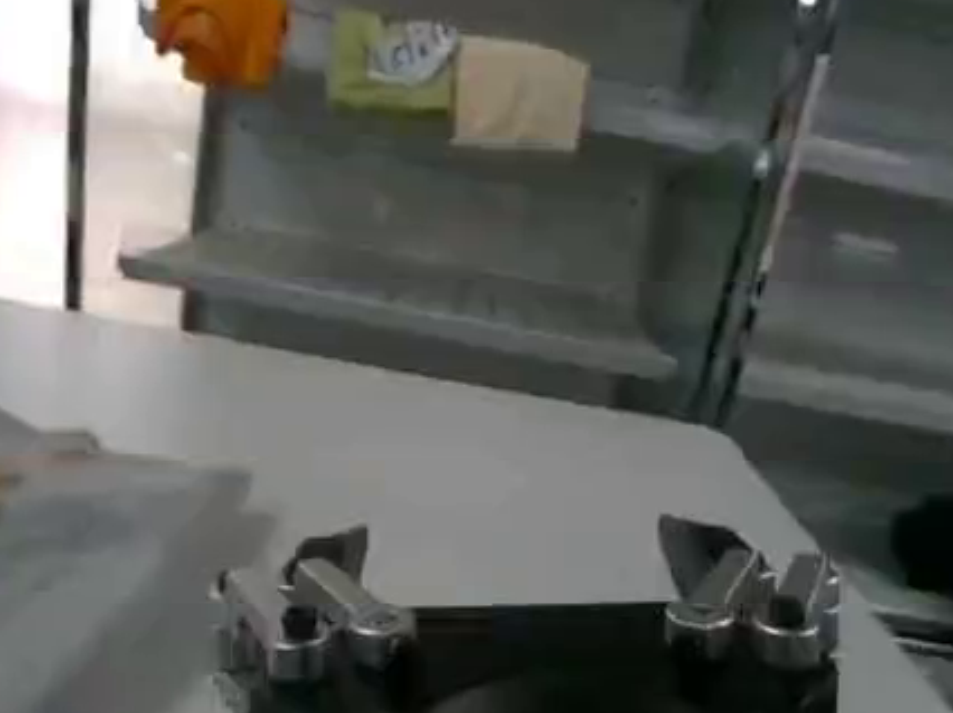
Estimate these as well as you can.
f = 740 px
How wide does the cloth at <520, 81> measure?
183 mm
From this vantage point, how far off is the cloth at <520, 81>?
1080 mm
